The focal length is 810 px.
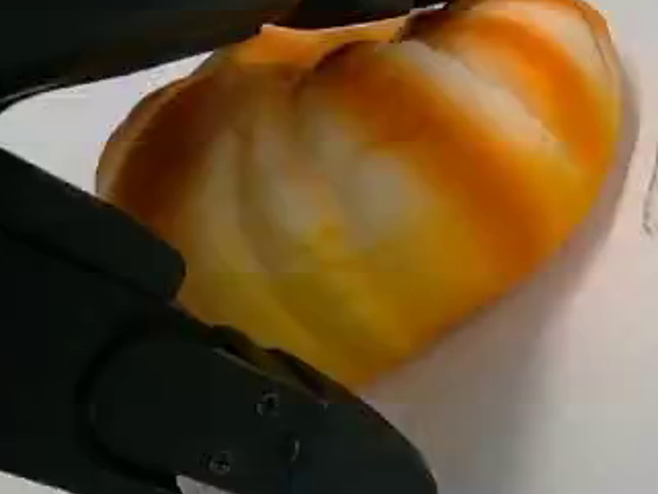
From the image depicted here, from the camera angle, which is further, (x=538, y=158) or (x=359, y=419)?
(x=538, y=158)

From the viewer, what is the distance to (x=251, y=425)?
0.097 meters

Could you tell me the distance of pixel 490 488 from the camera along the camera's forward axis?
121 mm

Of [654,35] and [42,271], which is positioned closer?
[42,271]

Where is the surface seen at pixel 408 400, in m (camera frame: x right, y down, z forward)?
(0.014, 0.026, 0.138)

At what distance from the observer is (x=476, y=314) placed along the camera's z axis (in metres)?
0.142

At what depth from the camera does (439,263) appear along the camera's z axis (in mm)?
128

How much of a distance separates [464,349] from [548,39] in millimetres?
55

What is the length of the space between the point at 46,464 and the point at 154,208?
53 mm

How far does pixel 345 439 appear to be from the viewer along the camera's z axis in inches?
4.04

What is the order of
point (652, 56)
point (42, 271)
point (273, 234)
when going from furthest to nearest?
point (652, 56)
point (273, 234)
point (42, 271)

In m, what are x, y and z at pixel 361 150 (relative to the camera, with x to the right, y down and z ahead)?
(0.005, -0.015, 0.125)

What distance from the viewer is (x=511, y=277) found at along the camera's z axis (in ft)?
0.441

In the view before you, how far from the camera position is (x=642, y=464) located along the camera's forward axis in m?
0.112

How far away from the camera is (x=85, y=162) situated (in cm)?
26.8

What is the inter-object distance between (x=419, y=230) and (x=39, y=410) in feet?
0.205

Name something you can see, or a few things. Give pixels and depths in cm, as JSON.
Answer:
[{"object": "bread", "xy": [374, 197], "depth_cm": 12.4}]
